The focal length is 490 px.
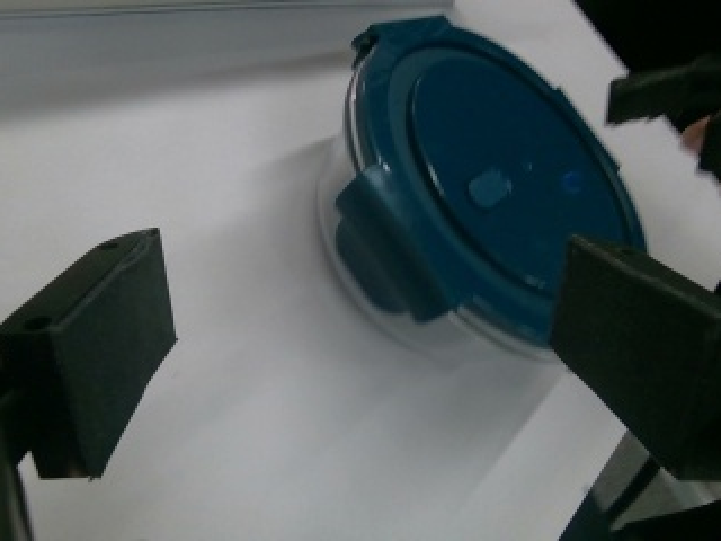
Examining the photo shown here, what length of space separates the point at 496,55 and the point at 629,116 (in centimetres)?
10.1

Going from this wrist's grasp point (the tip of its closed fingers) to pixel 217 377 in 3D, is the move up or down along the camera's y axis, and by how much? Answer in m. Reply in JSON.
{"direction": "down", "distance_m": 0.042}

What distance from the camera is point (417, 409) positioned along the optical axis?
20.6 centimetres

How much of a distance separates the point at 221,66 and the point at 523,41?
0.968 feet

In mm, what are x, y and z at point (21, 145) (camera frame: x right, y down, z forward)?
(-119, -44, 163)

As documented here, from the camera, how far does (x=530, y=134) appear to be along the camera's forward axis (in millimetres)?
207

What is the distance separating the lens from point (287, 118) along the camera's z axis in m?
0.237

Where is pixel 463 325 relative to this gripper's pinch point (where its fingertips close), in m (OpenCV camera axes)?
(0.034, 0.022, 0.045)

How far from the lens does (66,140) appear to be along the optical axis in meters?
0.172

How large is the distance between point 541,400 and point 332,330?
120 millimetres

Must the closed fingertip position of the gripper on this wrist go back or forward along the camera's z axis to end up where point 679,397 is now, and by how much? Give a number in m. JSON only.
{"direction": "back", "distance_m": 0.029}

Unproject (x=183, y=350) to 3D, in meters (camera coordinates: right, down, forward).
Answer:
(-0.061, 0.027, 0.164)

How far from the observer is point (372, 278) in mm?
164

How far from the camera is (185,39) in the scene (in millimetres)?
223

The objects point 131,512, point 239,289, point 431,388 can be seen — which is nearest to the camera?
point 131,512

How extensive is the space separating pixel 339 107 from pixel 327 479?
18.3 centimetres

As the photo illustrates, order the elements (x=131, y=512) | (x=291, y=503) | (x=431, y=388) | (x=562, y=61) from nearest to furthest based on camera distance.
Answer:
(x=131, y=512)
(x=291, y=503)
(x=431, y=388)
(x=562, y=61)

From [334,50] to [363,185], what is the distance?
0.547 feet

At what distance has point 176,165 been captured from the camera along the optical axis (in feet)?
0.632

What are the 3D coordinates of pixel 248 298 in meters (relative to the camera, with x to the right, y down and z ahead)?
(-0.043, 0.011, 0.185)

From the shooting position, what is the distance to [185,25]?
226mm

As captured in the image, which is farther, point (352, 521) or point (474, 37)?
point (474, 37)

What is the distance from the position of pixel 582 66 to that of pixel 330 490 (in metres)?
0.451

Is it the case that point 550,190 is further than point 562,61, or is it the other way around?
point 562,61

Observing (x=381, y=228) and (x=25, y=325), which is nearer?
(x=25, y=325)

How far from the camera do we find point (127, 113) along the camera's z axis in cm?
19.0

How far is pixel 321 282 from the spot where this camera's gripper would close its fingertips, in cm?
10.0
